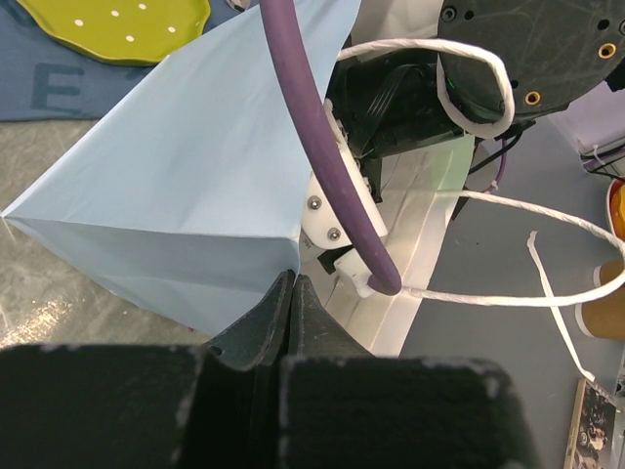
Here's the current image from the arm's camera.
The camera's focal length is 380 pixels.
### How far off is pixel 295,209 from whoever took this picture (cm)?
13.5 cm

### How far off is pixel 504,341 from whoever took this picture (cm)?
51.9 cm

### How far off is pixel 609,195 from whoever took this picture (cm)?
69.5 cm

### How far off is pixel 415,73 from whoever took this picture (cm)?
19.0 cm

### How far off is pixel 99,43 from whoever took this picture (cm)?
38.9 cm

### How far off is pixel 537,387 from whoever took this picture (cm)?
52.2 cm

